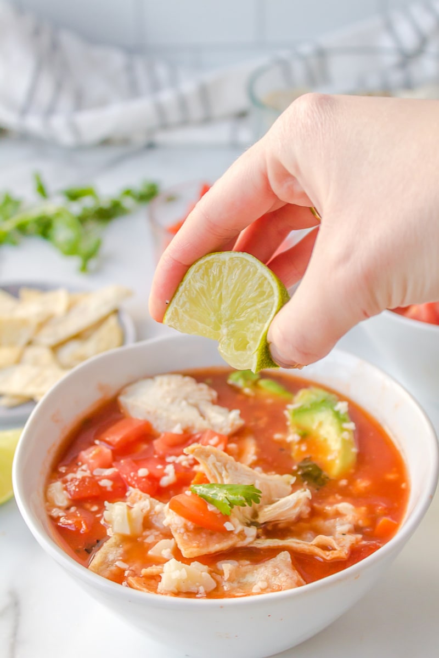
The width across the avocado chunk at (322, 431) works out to 26 millimeters.
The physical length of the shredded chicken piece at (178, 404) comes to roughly 52 millimeters.
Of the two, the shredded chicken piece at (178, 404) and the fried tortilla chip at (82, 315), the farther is the fried tortilla chip.
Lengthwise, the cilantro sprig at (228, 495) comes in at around 24 millimeters.
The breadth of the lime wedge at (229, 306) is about 48 millimeters.
